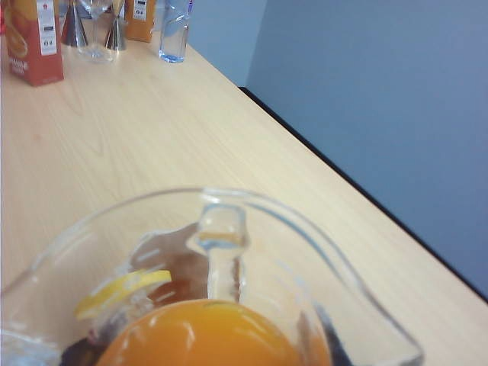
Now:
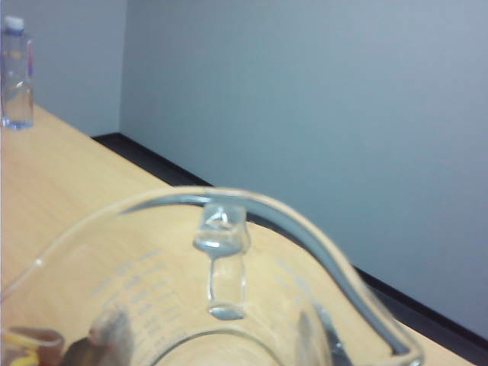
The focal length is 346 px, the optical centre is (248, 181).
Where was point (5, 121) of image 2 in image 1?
[161, 54]
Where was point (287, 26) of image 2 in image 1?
out of view
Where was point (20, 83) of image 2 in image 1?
[180, 17]
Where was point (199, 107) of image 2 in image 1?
[330, 71]
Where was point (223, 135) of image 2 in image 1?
[350, 104]
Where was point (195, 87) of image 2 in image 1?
[331, 49]
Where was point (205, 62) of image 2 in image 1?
[348, 22]
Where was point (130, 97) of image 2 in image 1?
[262, 53]
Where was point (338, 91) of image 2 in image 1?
out of view
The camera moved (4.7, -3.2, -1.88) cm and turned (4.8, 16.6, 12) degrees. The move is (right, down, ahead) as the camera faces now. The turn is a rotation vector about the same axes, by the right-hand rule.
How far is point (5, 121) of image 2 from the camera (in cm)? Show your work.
In image 1: (161, 54)
Lens distortion: small
Without the rotation = (161, 54) rotated by (-4.8, -16.6, -12) degrees = (21, 105)
Parallax in x = 21 - 5 = 16 px
Pixels from centre = 21 - 248 = -227 px
Depth = (focal length * move right - pixels from centre * move ahead) / parallax = (346 * 4.7 - (-227) * (-1.88)) / 16 = (1626.2 - 426.76) / 16 = 1199.44 / 16 = 75.0 cm
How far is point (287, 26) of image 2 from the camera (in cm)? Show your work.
In image 1: out of view, so can't triangulate
Depth ~ 145.5 cm
